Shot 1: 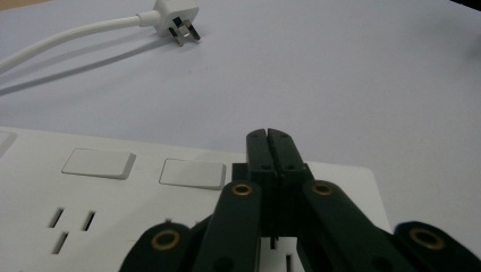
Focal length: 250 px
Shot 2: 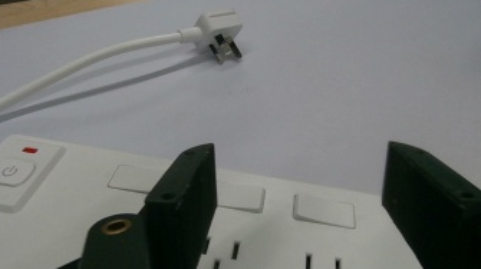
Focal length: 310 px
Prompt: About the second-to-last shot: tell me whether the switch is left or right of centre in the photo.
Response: left

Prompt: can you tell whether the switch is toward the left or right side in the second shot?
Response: right

